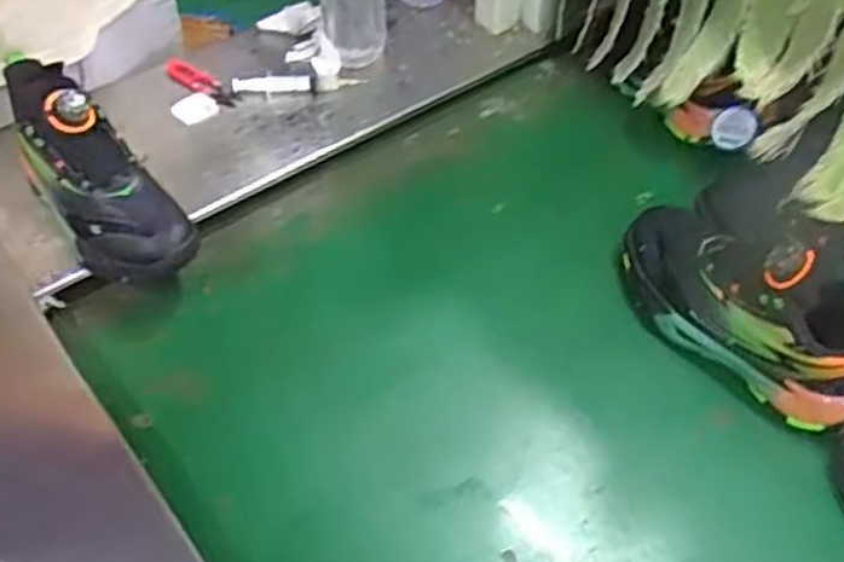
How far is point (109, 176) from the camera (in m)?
0.72
